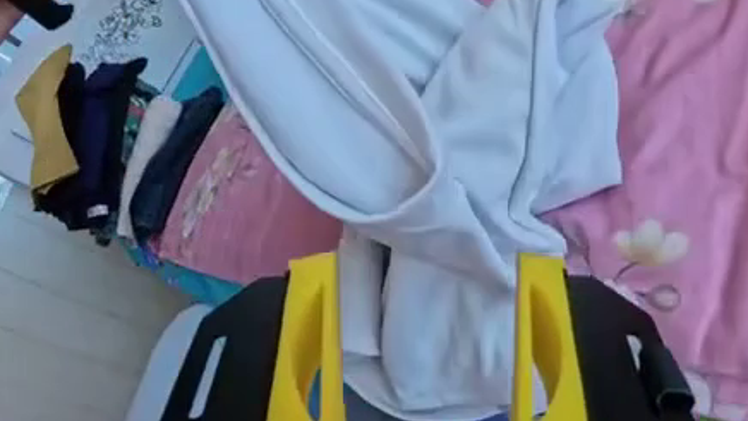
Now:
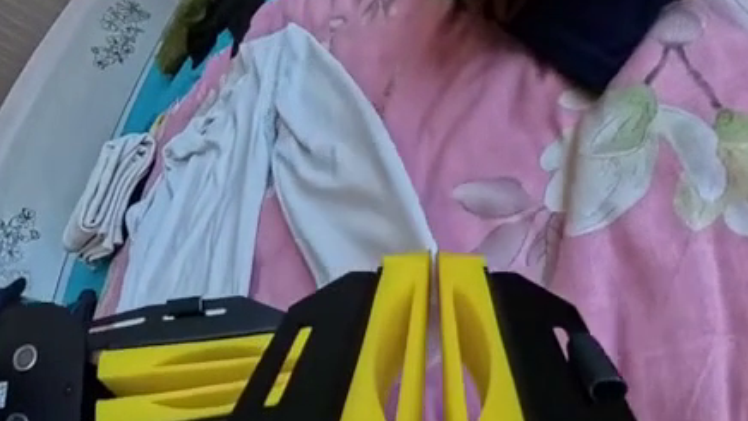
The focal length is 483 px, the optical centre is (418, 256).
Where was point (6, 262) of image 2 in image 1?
[118, 43]
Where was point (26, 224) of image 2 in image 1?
[149, 8]
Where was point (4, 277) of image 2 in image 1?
[114, 56]
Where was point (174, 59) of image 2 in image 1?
out of view
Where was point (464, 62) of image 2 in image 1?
out of view
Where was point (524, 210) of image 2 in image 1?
out of view
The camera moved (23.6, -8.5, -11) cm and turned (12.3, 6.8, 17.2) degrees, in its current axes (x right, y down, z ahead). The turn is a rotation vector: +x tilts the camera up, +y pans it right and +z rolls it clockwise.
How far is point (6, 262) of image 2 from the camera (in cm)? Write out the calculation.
In image 1: (118, 43)
Lens distortion: too large to triangulate
Depth by eye ≈ 139.4 cm
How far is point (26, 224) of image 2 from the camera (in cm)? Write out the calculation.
In image 1: (149, 8)
Lens distortion: too large to triangulate
Depth by eye ≈ 147.5 cm
